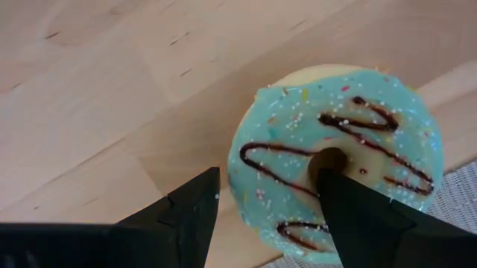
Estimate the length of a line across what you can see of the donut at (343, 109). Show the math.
Physical size ≈ 8.0 cm
Edge pixels: (240, 212), (421, 100)
Apparent size = √((421 - 240)² + (212 - 100)²) = 213 px
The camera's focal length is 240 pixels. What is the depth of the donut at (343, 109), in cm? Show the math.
Distance from the camera = focal length × physical size / apparent size = 240 × 8.0 / 213 = 9.0 cm
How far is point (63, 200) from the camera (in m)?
0.120
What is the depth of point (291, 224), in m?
0.097
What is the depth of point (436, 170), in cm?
9.3
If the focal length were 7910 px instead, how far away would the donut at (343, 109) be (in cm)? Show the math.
Distance from the camera = focal length × physical size / apparent size = 7910 × 8.0 / 213 = 297.1 cm
